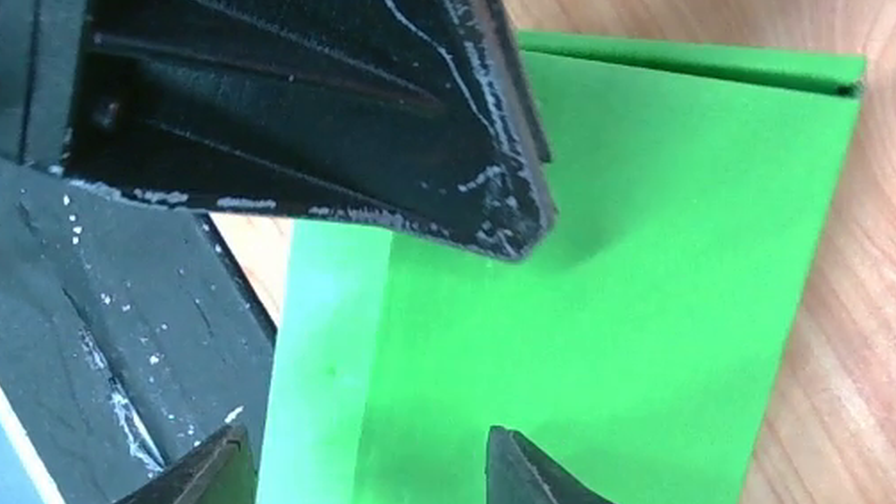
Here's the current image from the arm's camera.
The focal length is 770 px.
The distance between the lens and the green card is 6.1 in.
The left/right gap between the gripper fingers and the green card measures 2.1 in to the right.
